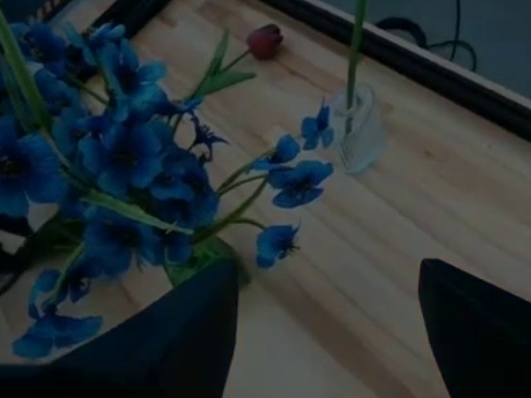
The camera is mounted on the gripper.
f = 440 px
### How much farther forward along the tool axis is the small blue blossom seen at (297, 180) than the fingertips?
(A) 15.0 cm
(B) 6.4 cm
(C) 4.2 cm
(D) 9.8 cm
A

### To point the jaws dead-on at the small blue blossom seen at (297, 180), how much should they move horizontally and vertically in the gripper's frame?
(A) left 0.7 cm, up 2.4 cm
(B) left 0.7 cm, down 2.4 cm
B

